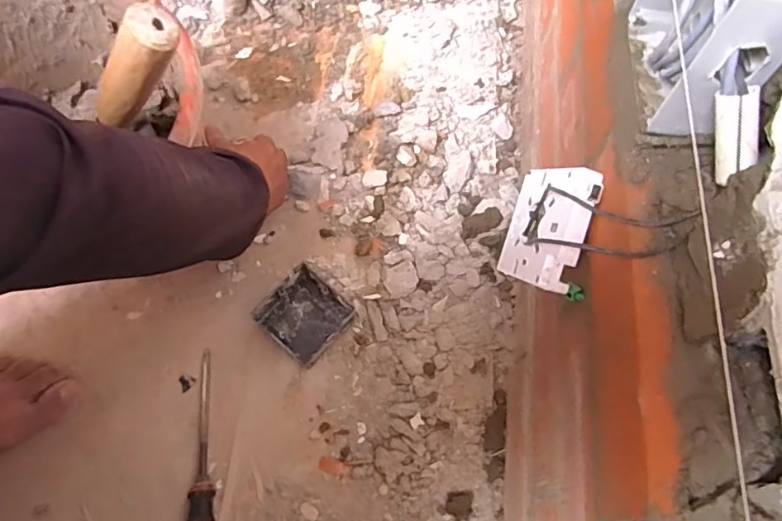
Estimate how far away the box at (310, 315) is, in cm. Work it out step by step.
Edges: (331, 287), (277, 344)
Actual size ≈ 7.9 cm
Size in the image = √((331 - 277)² + (344 - 287)²) = 79 px
Focal length ≈ 530 px
Depth = focal length · actual size / size in the image = 530 · 7.9 / 79 = 53.0 cm
